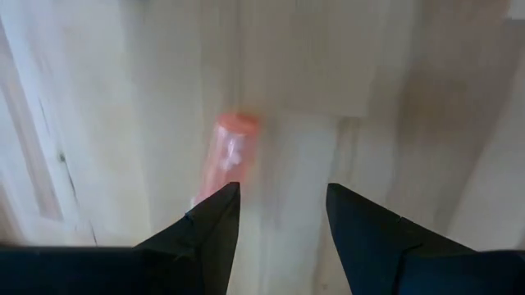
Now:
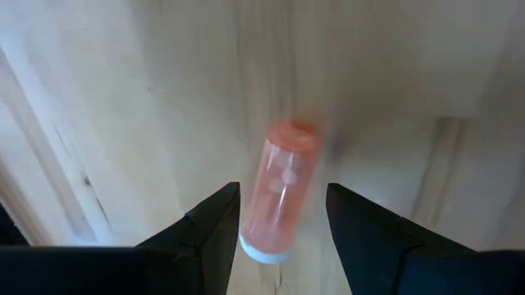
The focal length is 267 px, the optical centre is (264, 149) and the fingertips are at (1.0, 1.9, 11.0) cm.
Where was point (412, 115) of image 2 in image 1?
[322, 114]
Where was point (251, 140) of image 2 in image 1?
[206, 128]
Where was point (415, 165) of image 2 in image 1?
[327, 153]
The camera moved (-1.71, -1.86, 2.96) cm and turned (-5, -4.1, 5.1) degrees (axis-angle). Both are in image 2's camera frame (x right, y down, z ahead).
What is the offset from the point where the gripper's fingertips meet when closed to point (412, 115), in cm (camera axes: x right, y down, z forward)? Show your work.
Same point in image 1: (322, 114)
Lens distortion: small
Without the rotation = (322, 114) rotated by (5, 4.1, -5.1) degrees = (339, 83)
Parallax in x = 339 - 412 = -73 px
Pixels from centre = 339 - 264 = 75 px
Depth = (focal length * move right - pixels from centre * move ahead) / parallax = (267 * (-1.71) - 75 * 2.96) / (-73) = (-456.57 - 222) / (-73) = -678.57 / (-73) = 9.3 cm
Right of the camera = (x - centre x) * depth / focal length = (412 - 264) * 9.3 / 267 = 5.2 cm
Down from the camera = (y - centre y) * depth / focal length = (115 - 149) * 9.3 / 267 = -1.2 cm
From the fingertips = (right, down, depth) - fingertips = (5.2, -1.2, 9.3) - (1.0, 1.9, 11.0) = (4.2, -3.1, -1.7) cm
Between the fingers? no
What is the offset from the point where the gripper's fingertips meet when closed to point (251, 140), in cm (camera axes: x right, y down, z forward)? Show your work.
Same point in image 1: (206, 128)
Lens distortion: small
Without the rotation = (206, 128) rotated by (5, 4.1, -5.1) degrees = (223, 109)
Parallax in y = 109 - 140 = -31 px
Pixels from centre = 109 - 149 = -40 px
Depth = (focal length * move down - pixels from centre * move ahead) / parallax = (267 * (-1.86) - (-40) * 2.96) / (-31) = (-496.62 - (-118.4)) / (-31) = -378.22 / (-31) = 12.2 cm
Right of the camera = (x - centre x) * depth / focal length = (251 - 264) * 12.2 / 267 = -0.6 cm
Down from the camera = (y - centre y) * depth / focal length = (140 - 149) * 12.2 / 267 = -0.4 cm
From the fingertips = (right, down, depth) - fingertips = (-0.6, -0.4, 12.2) - (1.0, 1.9, 11.0) = (-1.6, -2.3, 1.2) cm
Between the fingers? no
